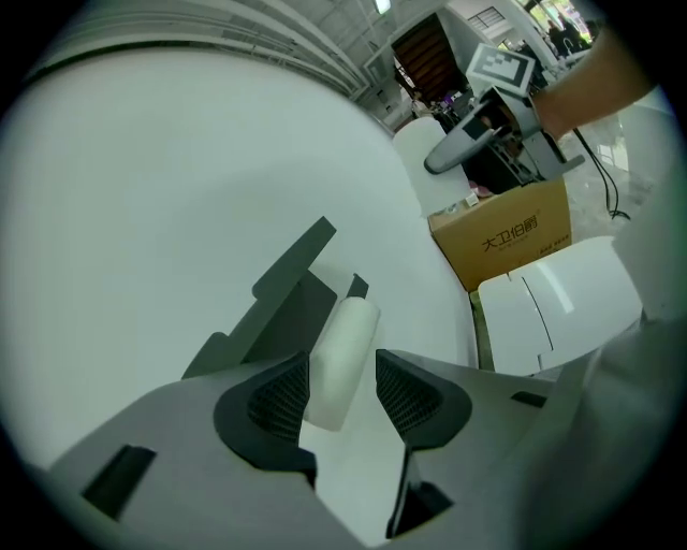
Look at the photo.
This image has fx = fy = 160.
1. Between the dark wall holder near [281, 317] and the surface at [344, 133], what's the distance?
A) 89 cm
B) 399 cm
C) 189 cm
A
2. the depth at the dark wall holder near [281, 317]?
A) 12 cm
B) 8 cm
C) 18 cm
C
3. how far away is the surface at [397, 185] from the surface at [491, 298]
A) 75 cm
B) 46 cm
A
